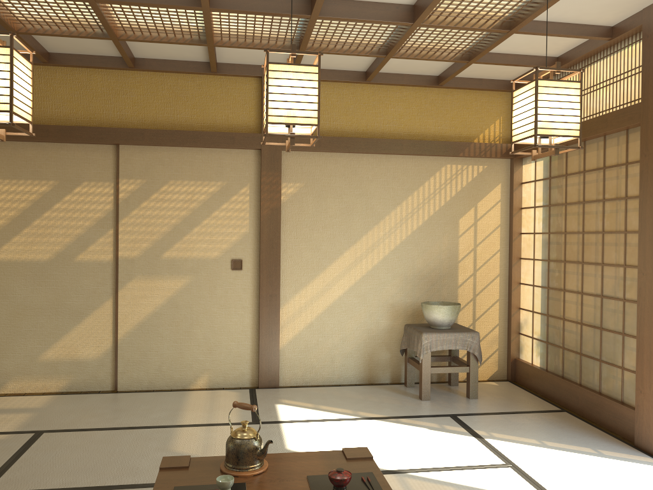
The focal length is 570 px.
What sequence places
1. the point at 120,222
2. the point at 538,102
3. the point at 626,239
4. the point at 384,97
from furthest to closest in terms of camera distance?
the point at 384,97
the point at 120,222
the point at 626,239
the point at 538,102

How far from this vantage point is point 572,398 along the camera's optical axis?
4.69 metres

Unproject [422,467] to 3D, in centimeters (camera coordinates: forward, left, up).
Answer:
(347, -59, -137)

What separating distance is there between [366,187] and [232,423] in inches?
98.7

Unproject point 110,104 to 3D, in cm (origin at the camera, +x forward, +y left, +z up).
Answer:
(508, 195, 126)

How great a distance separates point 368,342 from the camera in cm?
550

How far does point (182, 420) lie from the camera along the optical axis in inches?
170

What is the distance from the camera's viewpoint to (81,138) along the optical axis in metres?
4.98

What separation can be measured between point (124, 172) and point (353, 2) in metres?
2.58

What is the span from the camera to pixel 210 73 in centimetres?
517

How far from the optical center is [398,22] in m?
3.92

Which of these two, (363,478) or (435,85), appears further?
(435,85)

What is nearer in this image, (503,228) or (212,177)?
(212,177)

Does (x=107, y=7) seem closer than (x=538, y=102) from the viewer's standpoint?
No

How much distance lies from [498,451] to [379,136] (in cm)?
304

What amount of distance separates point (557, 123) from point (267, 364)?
3596 mm

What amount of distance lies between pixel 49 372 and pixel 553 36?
16.8 ft

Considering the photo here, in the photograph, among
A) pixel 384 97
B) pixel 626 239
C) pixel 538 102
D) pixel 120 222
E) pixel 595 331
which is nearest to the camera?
pixel 538 102

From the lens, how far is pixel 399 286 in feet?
18.2

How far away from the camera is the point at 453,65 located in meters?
5.10

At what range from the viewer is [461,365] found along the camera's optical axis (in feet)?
16.4

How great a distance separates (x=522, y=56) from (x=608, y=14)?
0.93 metres

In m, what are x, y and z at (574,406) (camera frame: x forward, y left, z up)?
(4.67, -2.04, -1.33)
